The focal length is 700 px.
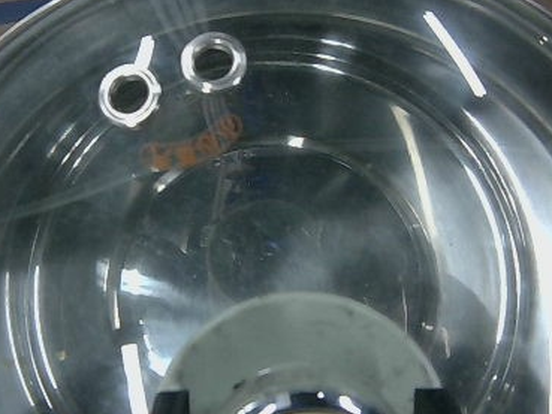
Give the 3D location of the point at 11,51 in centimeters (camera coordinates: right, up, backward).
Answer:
(-7.0, 4.1, -17.9)

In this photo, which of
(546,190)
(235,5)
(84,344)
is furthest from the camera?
(84,344)

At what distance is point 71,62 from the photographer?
188 mm

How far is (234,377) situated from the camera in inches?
5.99

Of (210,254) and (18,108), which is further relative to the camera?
(210,254)

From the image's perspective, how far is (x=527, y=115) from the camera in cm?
20.2

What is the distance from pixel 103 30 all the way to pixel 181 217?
0.075 meters

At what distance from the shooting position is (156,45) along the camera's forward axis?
0.194 m

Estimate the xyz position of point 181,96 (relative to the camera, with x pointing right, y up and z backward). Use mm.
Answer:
(-29, 34, -211)

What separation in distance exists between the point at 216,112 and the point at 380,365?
3.97 inches

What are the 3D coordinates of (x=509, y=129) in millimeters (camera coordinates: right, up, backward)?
(69, 23, -209)

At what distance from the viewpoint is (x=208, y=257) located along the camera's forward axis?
24.2cm

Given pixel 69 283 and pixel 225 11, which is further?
pixel 69 283

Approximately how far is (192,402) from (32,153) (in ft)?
0.302

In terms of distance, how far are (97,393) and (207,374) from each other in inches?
3.74

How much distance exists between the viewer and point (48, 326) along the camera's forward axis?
0.742 ft

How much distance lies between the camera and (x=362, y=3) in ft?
0.624

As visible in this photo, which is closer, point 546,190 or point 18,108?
point 18,108

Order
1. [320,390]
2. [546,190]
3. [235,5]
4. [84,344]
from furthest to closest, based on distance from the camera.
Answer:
[84,344] → [546,190] → [235,5] → [320,390]

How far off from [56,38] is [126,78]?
25mm

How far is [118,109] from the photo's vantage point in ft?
0.673

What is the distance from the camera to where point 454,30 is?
192 mm

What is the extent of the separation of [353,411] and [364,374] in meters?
0.017
